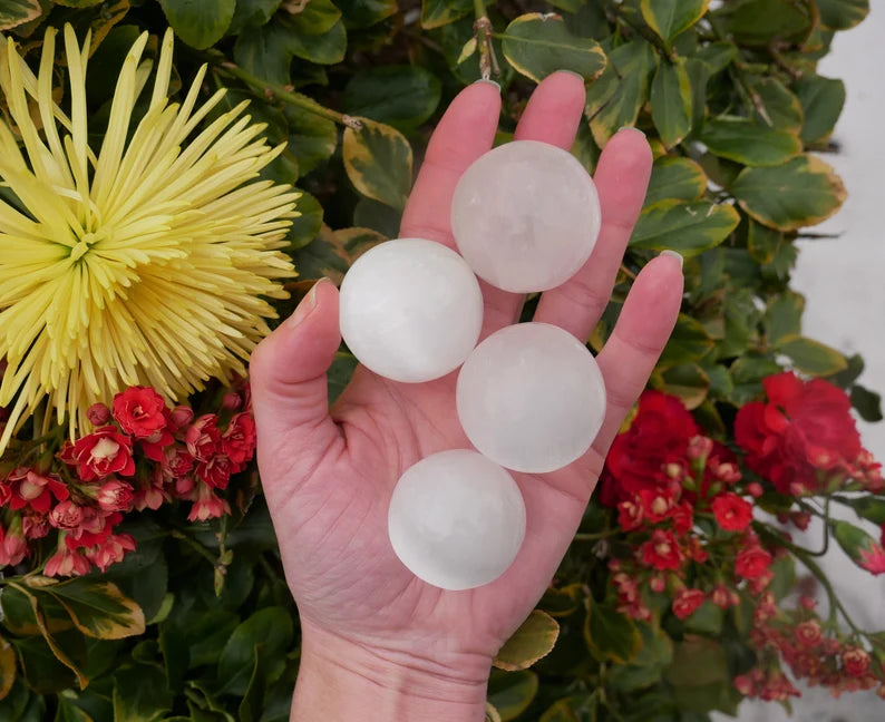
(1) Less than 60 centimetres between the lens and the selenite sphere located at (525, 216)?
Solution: yes
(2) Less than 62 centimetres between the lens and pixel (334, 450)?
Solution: yes
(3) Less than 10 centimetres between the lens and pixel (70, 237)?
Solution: no
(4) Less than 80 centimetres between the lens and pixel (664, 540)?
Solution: yes
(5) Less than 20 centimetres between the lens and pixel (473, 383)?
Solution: no
